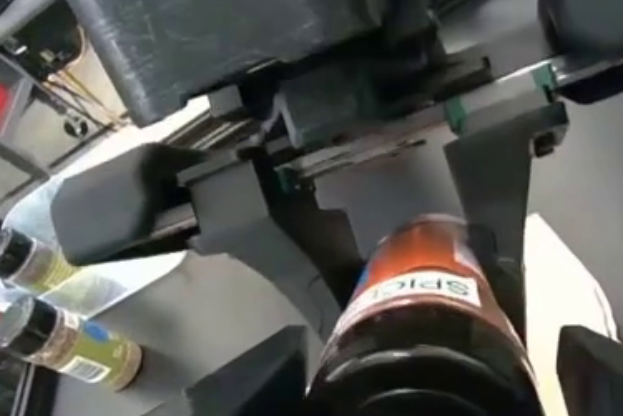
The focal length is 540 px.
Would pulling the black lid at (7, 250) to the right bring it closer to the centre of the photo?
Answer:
Yes.
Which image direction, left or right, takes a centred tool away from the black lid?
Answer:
Right.
